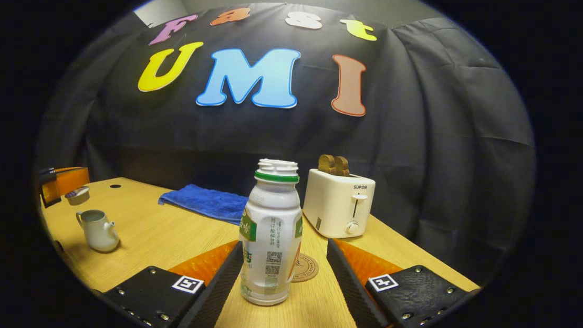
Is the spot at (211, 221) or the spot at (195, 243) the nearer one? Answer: The spot at (195, 243)
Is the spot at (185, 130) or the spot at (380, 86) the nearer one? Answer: The spot at (185, 130)
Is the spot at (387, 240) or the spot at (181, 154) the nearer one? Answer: The spot at (387, 240)
